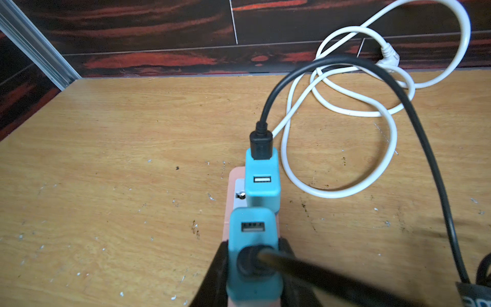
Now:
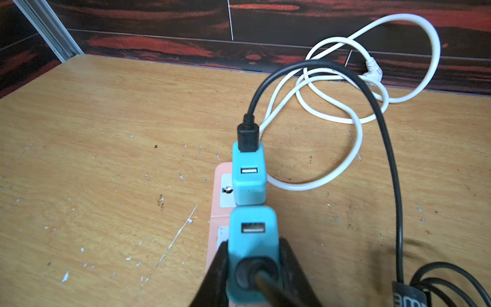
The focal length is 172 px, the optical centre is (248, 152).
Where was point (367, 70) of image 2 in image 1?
[383, 57]
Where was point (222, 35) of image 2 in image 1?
[225, 40]
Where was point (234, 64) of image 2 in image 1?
[240, 69]
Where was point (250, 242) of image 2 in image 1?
moved
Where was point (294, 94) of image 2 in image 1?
[311, 92]
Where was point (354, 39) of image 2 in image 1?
[368, 26]
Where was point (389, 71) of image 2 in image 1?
[405, 54]
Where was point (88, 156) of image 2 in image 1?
[107, 188]
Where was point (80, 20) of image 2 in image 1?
[75, 45]
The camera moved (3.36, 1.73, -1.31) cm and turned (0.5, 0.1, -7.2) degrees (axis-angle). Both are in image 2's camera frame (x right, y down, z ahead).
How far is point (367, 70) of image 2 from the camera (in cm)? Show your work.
Match in image 1: (383, 57)
Lens distortion: small, but non-square pixels can throw off triangulation
Depth ~ 31.3 cm
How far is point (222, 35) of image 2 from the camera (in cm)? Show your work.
Match in image 1: (225, 40)
Lens distortion: small, but non-square pixels can throw off triangulation
Depth ~ 33.7 cm
